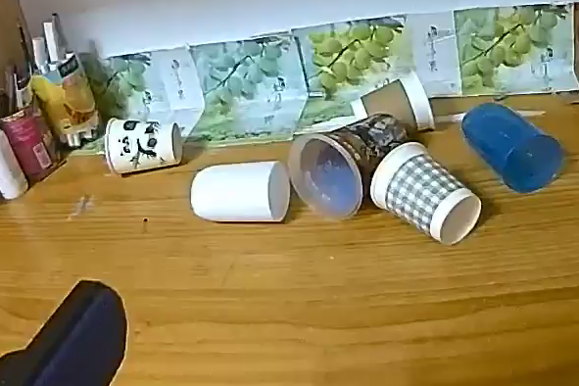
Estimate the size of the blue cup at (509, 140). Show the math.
True size ≈ 10.7 cm
Opposite edges: (477, 108), (550, 181)
Size in the image = sqrt((550 - 477)^2 + (181 - 108)^2) = 103 px
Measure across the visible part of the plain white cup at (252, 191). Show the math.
True size ≈ 10.2 cm
Opposite edges: (191, 191), (290, 191)
Size in the image = 290 - 191 = 99 px
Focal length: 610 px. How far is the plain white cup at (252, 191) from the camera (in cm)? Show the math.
Depth = focal length * true size / size in the image = 610 * 10.2 / 99 = 62.8 cm
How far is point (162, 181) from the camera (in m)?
0.701
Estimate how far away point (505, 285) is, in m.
0.486
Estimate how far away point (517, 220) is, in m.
0.555
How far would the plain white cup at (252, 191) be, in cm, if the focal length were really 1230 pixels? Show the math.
Depth = focal length * true size / size in the image = 1230 * 10.2 / 99 = 126.7 cm
